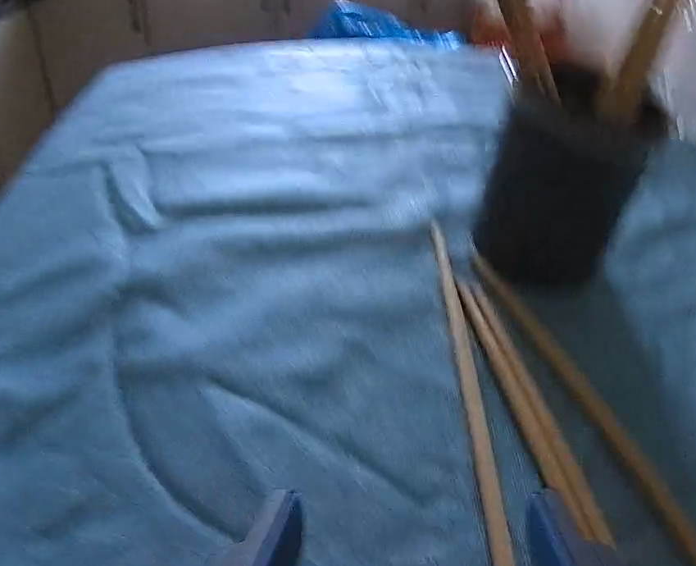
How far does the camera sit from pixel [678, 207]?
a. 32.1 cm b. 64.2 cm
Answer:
a. 32.1 cm
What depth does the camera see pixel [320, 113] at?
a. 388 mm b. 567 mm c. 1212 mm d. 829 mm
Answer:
a. 388 mm
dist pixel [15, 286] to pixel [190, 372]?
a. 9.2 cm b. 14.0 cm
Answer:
b. 14.0 cm
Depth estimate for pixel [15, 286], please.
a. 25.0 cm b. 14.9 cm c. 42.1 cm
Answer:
a. 25.0 cm
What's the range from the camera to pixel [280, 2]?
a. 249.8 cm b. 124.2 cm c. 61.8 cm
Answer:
b. 124.2 cm
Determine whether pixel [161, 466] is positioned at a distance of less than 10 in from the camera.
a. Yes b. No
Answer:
a. Yes
